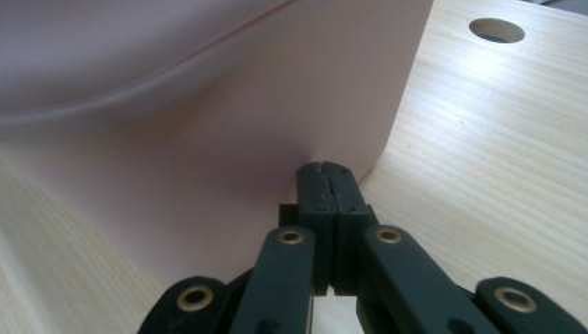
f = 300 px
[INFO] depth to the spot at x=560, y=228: 0.171 metres
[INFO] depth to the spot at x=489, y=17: 0.306 metres
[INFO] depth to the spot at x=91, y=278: 0.170 metres
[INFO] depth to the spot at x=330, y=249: 0.082 metres
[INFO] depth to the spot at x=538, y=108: 0.225 metres
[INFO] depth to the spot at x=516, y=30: 0.291 metres
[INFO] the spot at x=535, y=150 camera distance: 0.203 metres
